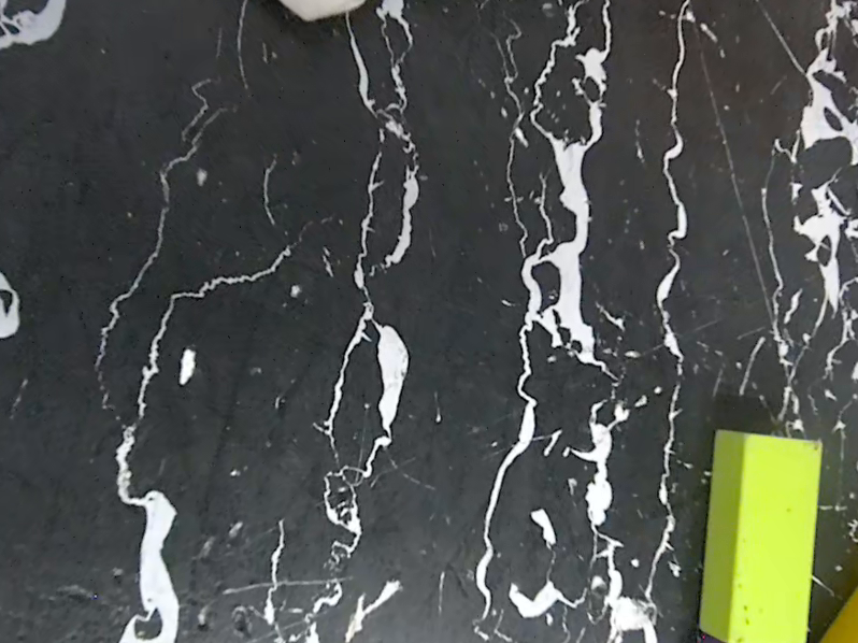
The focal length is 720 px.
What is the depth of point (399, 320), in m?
0.204
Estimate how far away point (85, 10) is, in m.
0.181
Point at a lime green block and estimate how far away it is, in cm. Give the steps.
Position in the image: (753, 584)
Edge pixels: (707, 536), (813, 545)
Apparent size = sqrt((813 - 707)**2 + (545 - 536)**2) = 106 px
Actual size ~ 3.3 cm
Depth = focal length * actual size / apparent size = 720 * 3.3 / 106 = 22.4 cm
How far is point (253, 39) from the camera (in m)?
0.193
